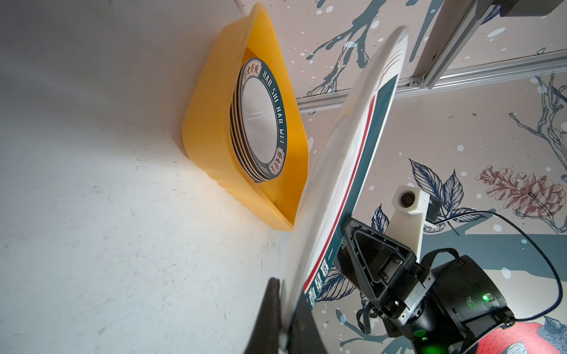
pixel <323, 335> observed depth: 64.2 cm.
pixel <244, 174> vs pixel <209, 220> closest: Pixel <244, 174>.
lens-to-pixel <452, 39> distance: 41.0 cm.
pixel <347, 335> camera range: 61.9 cm.
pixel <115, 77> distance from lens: 16.0 cm.
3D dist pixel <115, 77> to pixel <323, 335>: 78.9 cm.
